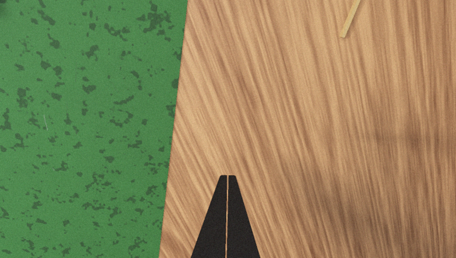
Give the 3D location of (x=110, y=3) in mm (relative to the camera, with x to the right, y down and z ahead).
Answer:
(-91, -97, 193)

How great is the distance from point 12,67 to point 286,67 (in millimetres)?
231

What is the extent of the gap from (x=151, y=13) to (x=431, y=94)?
9.99 inches

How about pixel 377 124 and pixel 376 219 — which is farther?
pixel 376 219

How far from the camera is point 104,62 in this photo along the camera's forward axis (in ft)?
0.683

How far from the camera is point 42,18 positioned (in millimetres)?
195

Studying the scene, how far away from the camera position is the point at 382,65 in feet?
0.707

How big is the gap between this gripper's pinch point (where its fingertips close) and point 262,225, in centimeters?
15.0

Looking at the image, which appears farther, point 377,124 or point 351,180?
point 351,180

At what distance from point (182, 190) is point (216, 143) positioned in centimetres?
6.4

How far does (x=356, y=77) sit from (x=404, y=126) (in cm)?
7.3

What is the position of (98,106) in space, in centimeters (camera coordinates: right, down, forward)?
(-11.5, -2.0, 22.2)

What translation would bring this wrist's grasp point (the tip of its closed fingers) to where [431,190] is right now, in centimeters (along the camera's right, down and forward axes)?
(21.6, 3.5, 11.1)

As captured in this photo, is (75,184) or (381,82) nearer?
(381,82)

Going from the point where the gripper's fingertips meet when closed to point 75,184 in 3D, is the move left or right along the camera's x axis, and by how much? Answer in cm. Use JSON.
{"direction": "left", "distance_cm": 15.4}

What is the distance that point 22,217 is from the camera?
264 millimetres

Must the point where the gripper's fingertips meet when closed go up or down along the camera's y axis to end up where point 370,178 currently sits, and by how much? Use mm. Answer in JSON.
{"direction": "down", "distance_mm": 21}

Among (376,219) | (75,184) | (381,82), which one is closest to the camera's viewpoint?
(381,82)

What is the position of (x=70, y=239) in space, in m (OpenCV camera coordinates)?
(-0.174, 0.122, 0.276)

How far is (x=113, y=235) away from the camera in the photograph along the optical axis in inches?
10.82

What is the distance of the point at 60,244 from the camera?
0.278 metres

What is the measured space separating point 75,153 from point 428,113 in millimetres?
336

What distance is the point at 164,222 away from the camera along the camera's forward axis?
0.271 m

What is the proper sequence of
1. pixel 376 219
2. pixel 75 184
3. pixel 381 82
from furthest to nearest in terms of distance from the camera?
pixel 376 219 → pixel 75 184 → pixel 381 82

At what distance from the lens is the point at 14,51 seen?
0.204 metres

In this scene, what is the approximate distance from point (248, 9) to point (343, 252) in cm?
28.5

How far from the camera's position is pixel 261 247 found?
287 mm
